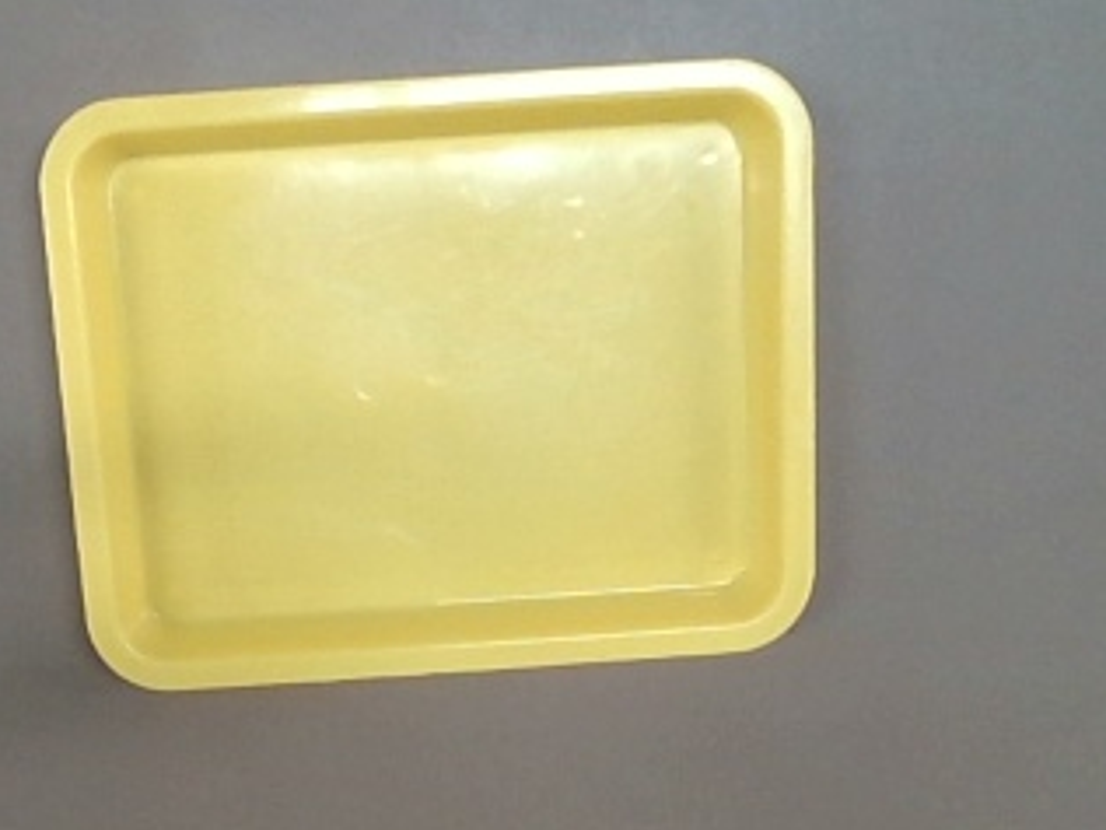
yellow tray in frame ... yep
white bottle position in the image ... not visible
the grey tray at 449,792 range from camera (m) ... no grey tray visible
